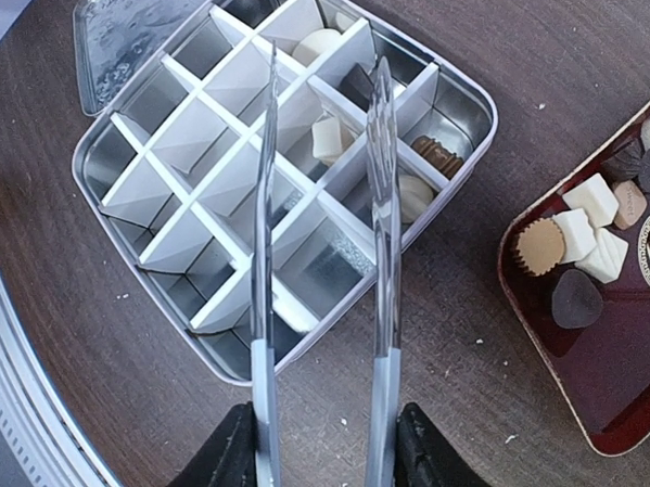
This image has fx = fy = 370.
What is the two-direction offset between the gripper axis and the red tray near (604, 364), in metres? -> 0.172 metres right, 0.059 metres down
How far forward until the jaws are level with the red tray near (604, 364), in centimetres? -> 5.5 centimetres
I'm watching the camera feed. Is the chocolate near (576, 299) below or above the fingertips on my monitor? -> above
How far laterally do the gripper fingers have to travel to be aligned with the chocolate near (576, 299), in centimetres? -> 13.5 centimetres right
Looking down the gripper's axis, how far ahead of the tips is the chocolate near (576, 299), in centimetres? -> 6.8 centimetres
